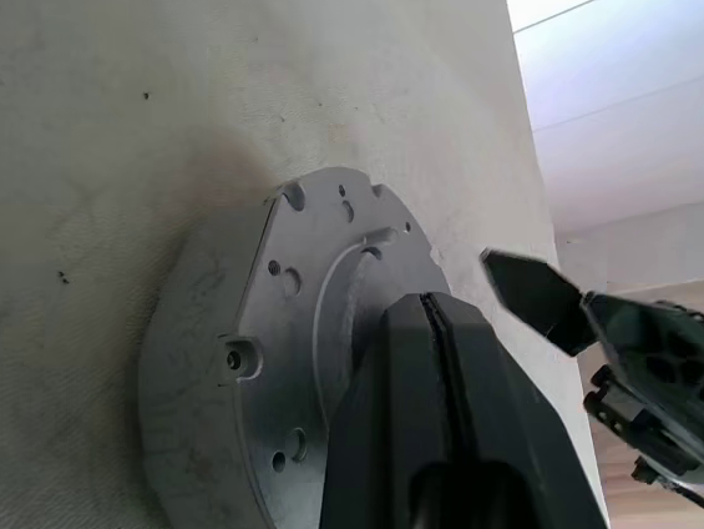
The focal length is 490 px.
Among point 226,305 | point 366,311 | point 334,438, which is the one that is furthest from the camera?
point 366,311

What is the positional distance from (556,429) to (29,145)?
0.105 m

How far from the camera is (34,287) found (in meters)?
0.091

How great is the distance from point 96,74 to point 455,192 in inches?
8.94

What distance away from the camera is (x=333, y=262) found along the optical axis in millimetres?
105

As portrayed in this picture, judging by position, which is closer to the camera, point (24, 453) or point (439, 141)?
point (24, 453)

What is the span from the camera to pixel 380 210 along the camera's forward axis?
0.421ft

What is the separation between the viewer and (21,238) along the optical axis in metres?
0.091

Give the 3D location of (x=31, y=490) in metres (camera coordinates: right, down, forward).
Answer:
(-0.055, 0.039, 0.084)

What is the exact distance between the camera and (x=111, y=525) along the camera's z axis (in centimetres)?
9.3

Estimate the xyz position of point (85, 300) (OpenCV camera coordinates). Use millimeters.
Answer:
(-53, 7, 98)

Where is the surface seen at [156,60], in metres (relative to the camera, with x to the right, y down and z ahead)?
(-0.050, -0.052, 0.125)

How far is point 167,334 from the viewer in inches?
3.60

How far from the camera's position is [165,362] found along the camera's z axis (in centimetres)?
8.9

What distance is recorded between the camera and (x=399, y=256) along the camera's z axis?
0.413 feet

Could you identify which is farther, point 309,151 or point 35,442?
point 309,151

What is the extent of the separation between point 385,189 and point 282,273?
0.171 ft

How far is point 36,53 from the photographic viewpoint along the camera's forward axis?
0.325 feet

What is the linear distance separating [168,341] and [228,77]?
0.091 meters

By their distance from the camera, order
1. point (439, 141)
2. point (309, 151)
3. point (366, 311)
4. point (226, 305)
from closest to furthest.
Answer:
1. point (226, 305)
2. point (366, 311)
3. point (309, 151)
4. point (439, 141)

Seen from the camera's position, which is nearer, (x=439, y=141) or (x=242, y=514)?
(x=242, y=514)

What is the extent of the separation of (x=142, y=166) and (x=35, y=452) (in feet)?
0.208

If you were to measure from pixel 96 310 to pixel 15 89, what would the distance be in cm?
4.5
